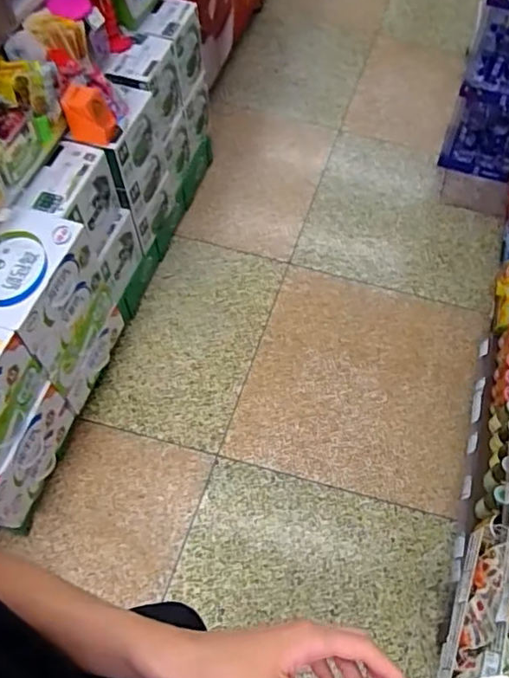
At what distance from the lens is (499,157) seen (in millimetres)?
2259

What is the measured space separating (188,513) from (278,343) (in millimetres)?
641

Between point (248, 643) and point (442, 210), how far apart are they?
6.941 feet

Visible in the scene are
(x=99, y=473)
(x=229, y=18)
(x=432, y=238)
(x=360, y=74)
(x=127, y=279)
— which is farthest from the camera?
(x=360, y=74)

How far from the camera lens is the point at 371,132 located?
2451mm

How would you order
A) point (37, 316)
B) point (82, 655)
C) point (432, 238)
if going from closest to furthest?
point (82, 655) → point (37, 316) → point (432, 238)

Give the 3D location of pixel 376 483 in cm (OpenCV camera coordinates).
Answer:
(37.6, 44.7, 163.7)

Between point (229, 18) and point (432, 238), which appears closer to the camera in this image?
point (432, 238)

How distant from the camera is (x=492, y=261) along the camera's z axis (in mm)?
2080

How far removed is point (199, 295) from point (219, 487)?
70.2cm

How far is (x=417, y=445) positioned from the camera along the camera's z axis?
1.70 m

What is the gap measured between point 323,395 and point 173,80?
3.653 feet

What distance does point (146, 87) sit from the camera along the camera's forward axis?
5.760ft

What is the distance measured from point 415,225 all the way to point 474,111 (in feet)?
1.56

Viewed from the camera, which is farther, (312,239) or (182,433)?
(312,239)

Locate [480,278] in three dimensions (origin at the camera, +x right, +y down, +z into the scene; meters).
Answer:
(0.851, -0.224, 2.032)

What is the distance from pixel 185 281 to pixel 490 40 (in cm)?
135.0

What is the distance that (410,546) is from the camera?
1535 millimetres

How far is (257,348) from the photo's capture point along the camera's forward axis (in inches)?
74.79

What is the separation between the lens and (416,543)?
1540mm

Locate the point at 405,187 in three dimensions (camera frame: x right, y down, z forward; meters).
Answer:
(0.619, -0.605, 2.262)

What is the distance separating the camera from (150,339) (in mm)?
1912
